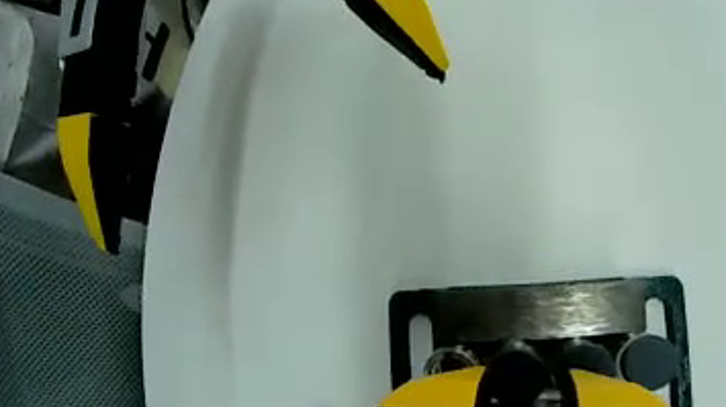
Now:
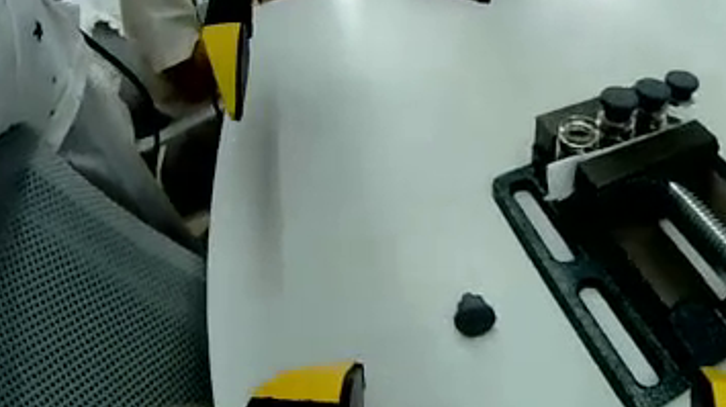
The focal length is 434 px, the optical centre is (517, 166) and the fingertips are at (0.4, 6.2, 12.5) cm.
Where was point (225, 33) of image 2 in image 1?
[76, 132]
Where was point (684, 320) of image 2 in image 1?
out of view
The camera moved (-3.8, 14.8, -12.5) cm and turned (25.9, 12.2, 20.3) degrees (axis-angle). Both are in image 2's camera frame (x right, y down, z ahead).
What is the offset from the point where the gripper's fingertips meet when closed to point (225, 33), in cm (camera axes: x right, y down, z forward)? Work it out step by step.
In image 1: (76, 132)
Lens distortion: too large to triangulate
Depth by eye ≈ 16.8 cm
Right of the camera ≈ -14.1 cm
Down from the camera ≈ -6.4 cm
From the fingertips = (right, down, depth) - fingertips = (-14.1, -6.4, 16.8) - (0.4, 6.2, 12.5) = (-14.5, -12.6, 4.3) cm
Between the fingers? no
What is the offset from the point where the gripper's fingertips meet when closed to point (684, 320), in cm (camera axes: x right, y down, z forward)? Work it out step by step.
In image 1: out of view, so can't triangulate
Depth by eye ≈ 16.5 cm
Right of the camera ≈ 7.0 cm
Down from the camera ≈ 6.5 cm
From the fingertips = (right, down, depth) - fingertips = (7.0, 6.5, 16.5) - (0.4, 6.2, 12.5) = (6.6, 0.3, 4.0) cm
Between the fingers? no
